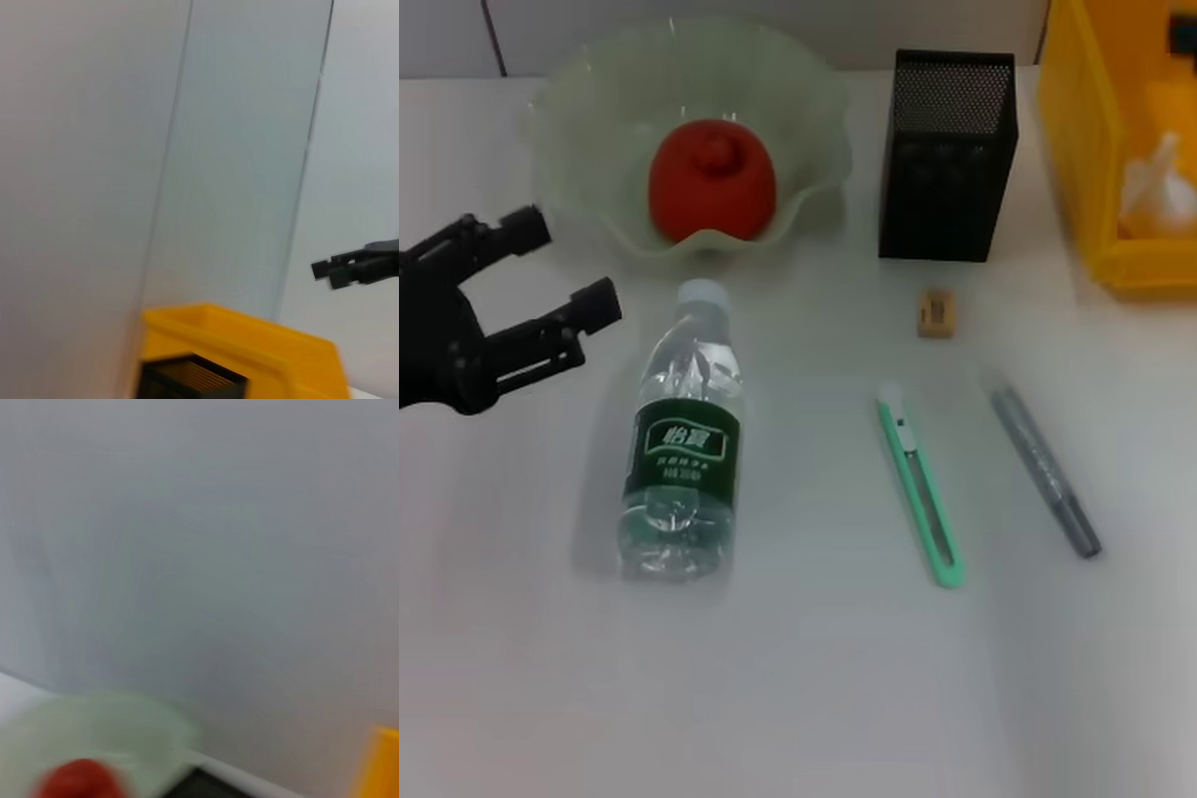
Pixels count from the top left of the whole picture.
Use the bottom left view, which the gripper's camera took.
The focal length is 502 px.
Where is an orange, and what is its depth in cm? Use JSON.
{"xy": [81, 781], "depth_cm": 42.5}
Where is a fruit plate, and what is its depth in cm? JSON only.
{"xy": [96, 724], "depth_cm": 54.6}
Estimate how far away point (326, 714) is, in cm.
43.1
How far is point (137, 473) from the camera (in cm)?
42.7
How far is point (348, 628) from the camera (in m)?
0.38
